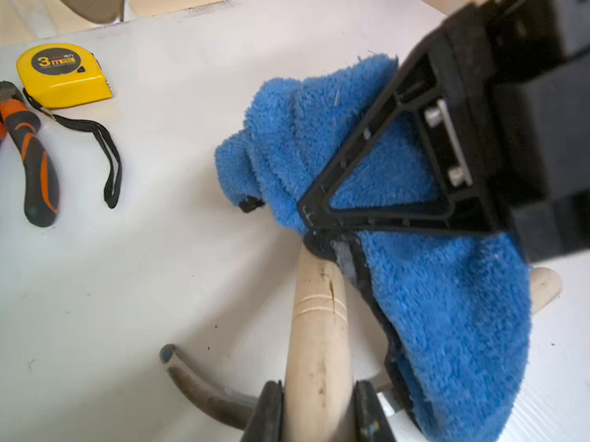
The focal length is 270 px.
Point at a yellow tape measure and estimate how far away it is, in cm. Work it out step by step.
Position in the image: (58, 71)
Opposite edges: (56, 43), (69, 106)
Size in pixels = sqrt((69 - 56)^2 + (106 - 43)^2) = 64 px
Real size ≈ 5.6 cm
Depth = focal length * real size / size in pixels = 270 * 5.6 / 64 = 23.6 cm
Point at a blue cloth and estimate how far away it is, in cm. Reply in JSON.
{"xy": [450, 285], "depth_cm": 11.9}
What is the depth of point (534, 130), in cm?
6.3
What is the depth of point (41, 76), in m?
0.23
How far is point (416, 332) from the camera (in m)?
0.12
